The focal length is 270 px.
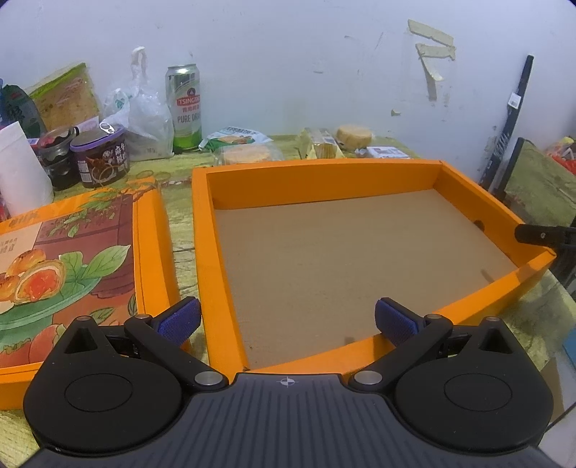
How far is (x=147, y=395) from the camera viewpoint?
4.9cm

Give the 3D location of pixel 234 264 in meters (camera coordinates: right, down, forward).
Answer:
(-0.048, 0.026, 0.242)

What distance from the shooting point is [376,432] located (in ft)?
0.139

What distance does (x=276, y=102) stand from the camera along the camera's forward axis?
512 mm

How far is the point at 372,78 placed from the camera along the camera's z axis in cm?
51.7

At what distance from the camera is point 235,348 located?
0.122 metres

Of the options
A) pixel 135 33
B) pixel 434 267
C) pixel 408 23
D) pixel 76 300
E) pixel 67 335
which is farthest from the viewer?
pixel 408 23

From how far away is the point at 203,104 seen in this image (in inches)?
18.67

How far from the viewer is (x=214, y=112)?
491mm

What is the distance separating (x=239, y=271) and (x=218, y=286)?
82 millimetres

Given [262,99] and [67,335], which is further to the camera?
[262,99]

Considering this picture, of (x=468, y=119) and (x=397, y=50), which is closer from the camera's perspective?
(x=397, y=50)

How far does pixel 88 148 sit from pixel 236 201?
257mm

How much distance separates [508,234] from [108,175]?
0.589 m

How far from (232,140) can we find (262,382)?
43.1cm

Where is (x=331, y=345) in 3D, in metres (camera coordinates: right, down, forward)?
(0.031, 0.076, 0.178)

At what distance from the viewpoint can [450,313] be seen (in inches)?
5.99
